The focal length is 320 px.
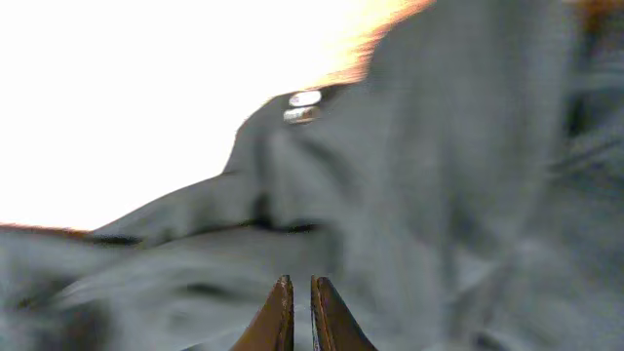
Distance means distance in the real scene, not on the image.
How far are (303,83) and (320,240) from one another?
3.46 inches

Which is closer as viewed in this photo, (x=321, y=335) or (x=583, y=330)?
(x=321, y=335)

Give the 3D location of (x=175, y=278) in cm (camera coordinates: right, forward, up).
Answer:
(-9.1, 21.3, -7.0)

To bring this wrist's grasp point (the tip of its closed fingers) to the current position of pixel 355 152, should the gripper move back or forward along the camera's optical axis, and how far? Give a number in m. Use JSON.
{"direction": "forward", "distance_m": 0.071}

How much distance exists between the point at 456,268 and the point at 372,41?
0.122m

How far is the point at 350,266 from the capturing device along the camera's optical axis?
17.8 centimetres

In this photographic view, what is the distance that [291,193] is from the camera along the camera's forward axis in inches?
7.15

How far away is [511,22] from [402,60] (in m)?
0.046

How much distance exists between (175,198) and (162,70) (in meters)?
0.079

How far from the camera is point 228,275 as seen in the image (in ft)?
0.653

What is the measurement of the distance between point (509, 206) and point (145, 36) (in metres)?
0.216

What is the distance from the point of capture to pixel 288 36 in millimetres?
163

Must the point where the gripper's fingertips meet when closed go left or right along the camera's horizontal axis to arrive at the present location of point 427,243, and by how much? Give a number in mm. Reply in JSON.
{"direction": "right", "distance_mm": 61}

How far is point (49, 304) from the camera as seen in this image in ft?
0.844

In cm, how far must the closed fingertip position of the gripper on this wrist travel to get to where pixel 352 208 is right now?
8.4

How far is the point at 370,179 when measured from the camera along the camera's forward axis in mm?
167

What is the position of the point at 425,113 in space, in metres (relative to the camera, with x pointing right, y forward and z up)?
(0.056, 0.152, 0.029)

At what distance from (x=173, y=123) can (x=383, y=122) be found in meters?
0.126

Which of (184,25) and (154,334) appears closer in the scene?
(184,25)

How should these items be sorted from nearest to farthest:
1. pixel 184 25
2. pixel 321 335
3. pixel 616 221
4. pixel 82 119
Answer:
pixel 321 335 → pixel 616 221 → pixel 184 25 → pixel 82 119

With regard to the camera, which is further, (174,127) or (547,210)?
(174,127)

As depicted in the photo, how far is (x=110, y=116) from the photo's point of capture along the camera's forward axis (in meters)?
0.203

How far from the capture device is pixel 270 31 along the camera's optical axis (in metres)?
0.164

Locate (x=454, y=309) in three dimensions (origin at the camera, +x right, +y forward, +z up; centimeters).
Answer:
(7.7, 16.6, -7.1)

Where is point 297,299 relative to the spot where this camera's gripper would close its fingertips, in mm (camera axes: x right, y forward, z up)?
(-6, 93, -40)

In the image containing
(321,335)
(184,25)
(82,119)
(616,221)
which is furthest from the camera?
(82,119)

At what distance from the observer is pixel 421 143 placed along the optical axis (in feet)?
0.508
